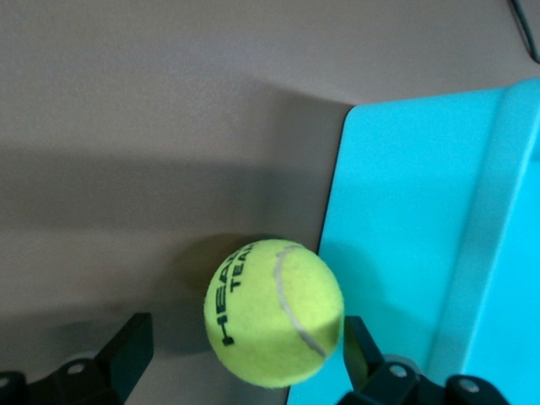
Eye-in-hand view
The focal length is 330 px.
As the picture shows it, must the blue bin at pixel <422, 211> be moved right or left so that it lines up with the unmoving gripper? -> left
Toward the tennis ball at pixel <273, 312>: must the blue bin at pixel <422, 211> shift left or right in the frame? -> left
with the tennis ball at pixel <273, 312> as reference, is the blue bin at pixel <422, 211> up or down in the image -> up
